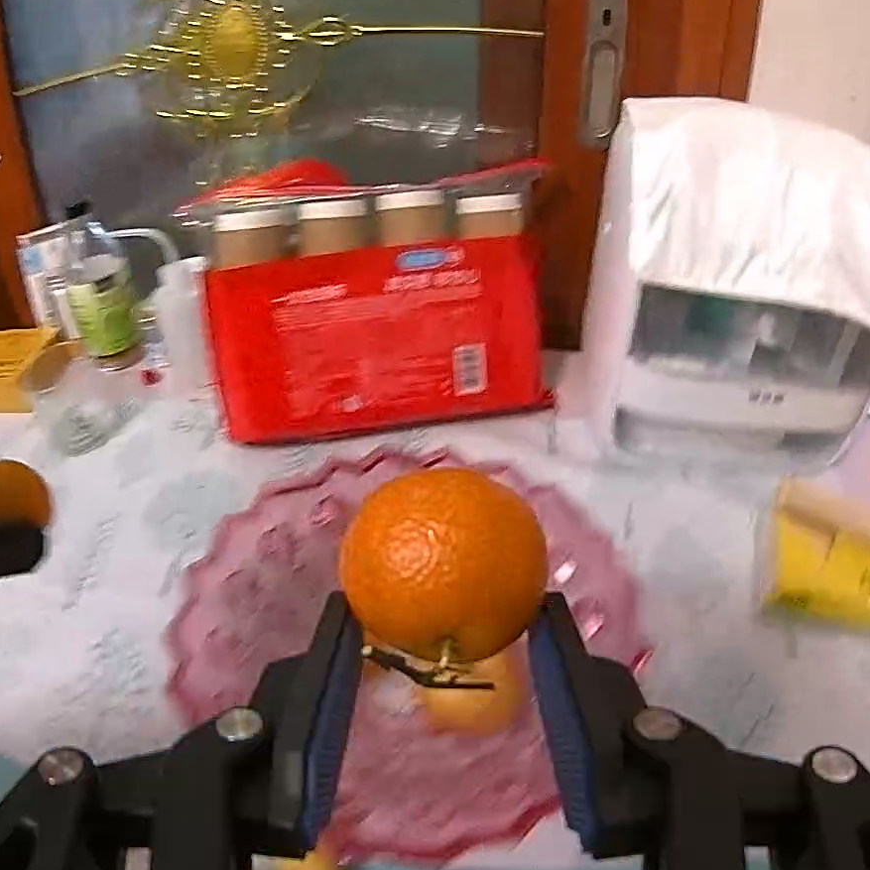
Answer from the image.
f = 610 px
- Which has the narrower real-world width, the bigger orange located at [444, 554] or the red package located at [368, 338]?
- The bigger orange
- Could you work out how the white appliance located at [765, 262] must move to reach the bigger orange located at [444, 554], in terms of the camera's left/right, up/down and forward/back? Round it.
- 21 cm to the left / 14 cm down / 24 cm back
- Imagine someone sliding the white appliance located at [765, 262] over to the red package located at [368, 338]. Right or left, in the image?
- Left
